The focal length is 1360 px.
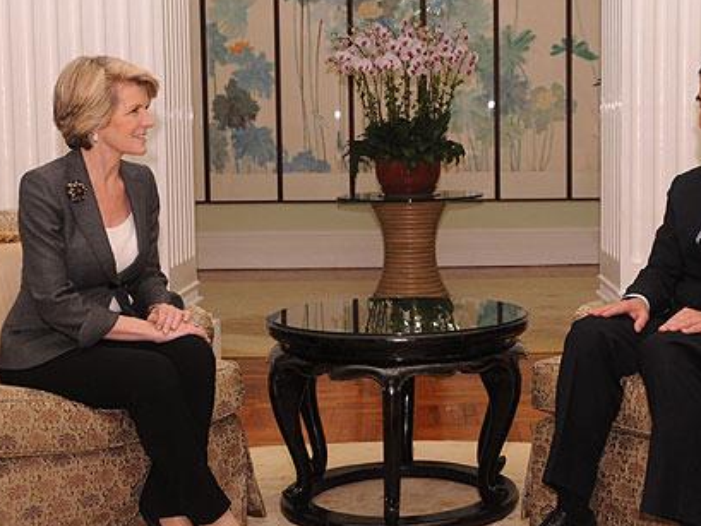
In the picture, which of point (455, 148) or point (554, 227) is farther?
point (554, 227)

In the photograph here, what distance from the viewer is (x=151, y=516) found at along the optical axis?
3.48 m

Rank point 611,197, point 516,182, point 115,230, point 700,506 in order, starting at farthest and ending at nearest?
1. point 516,182
2. point 611,197
3. point 115,230
4. point 700,506

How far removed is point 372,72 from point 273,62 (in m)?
3.62

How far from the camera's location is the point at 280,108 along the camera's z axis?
10389mm

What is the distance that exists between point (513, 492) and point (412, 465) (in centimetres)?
43

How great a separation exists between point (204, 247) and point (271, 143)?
3.12 ft

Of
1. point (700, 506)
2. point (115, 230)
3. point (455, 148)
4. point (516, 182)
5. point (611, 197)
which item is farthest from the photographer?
point (516, 182)

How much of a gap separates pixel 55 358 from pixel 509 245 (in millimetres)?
7248

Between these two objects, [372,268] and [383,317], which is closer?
[383,317]

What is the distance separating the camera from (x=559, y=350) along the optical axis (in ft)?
21.0

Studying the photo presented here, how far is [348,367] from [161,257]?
197 centimetres

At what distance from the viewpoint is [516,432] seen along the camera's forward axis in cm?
494

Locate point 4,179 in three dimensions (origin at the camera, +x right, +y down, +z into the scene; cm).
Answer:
(-132, -32, 527)

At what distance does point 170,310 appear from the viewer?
3658mm

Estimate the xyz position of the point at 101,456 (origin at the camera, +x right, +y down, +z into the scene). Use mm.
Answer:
(-629, 491, 3474)

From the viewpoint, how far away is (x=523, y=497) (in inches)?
149

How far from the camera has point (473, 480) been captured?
4.11 m

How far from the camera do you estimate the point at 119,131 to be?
3.60 metres

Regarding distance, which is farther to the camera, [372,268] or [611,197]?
[372,268]

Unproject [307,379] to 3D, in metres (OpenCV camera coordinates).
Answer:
(-0.12, 0.33, 3.91)

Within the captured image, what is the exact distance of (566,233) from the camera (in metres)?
10.4

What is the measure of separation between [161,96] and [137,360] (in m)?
2.22
